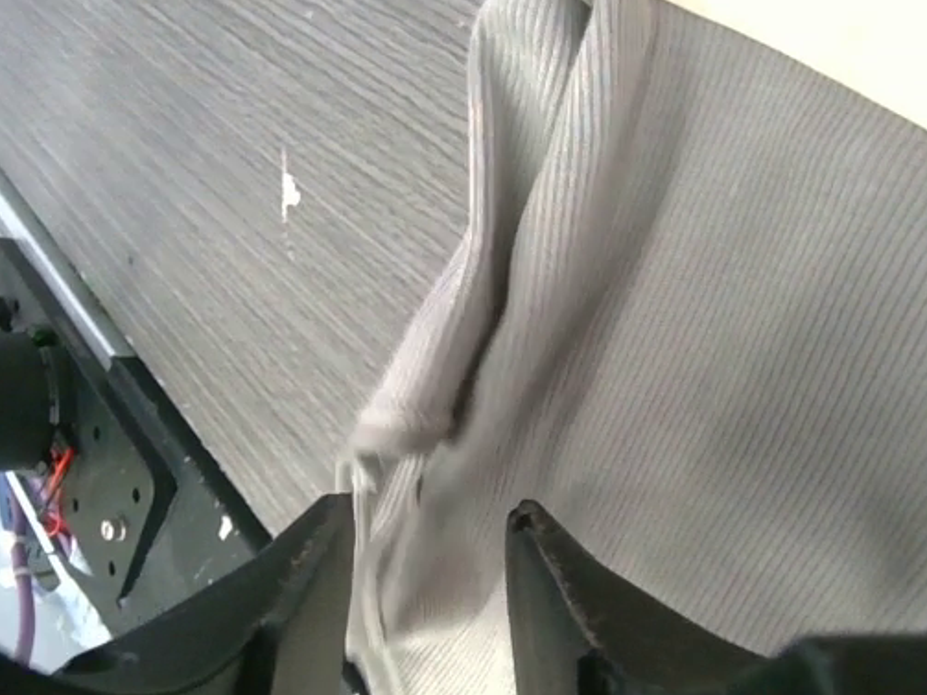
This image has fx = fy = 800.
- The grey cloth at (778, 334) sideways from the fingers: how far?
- The TCP must translate sideways to align with the grey cloth at (778, 334), by 6.7 cm to the right.
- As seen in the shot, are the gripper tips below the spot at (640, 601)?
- No.
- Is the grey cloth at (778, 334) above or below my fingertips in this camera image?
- In the camera image, the grey cloth at (778, 334) is above the fingertips.
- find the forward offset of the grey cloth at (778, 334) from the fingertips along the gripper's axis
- Projected onto the approach axis, the distance from the fingertips to the grey cloth at (778, 334) comes to 2.6 cm.
